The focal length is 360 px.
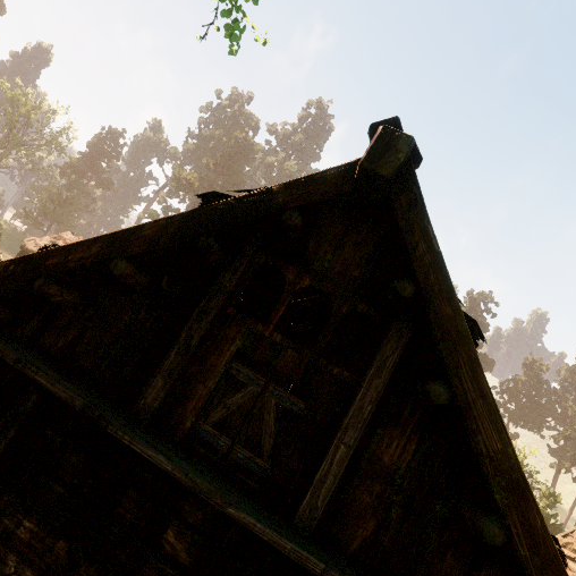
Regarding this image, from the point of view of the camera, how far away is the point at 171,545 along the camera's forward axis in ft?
11.2

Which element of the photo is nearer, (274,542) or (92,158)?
(274,542)

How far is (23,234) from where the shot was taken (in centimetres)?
5920

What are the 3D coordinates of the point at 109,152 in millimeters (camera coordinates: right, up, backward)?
(-31049, 23356, -62015)

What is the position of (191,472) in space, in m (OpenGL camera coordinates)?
(-0.96, -1.82, -3.48)

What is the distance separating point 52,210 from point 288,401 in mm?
66481

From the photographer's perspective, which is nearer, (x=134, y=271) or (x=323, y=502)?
(x=323, y=502)

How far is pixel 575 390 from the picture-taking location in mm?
63572

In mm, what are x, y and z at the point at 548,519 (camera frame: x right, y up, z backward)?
(25001, -22436, -35672)

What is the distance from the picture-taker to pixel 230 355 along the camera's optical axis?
422 centimetres

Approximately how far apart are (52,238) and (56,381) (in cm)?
3423

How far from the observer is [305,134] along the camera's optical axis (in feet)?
264

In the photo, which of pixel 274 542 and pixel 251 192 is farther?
pixel 251 192

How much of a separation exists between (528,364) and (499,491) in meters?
71.8

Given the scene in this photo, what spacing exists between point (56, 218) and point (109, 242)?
60881 millimetres

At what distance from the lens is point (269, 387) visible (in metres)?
4.17

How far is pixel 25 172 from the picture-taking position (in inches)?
3021

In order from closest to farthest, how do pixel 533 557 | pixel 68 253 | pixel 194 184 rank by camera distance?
1. pixel 533 557
2. pixel 68 253
3. pixel 194 184

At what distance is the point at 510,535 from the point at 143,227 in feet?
15.3

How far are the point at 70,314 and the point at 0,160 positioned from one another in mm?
73482

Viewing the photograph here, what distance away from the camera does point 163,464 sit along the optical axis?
3472mm

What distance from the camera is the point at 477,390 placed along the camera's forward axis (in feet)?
11.4

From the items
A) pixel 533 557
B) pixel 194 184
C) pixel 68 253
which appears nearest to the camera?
pixel 533 557
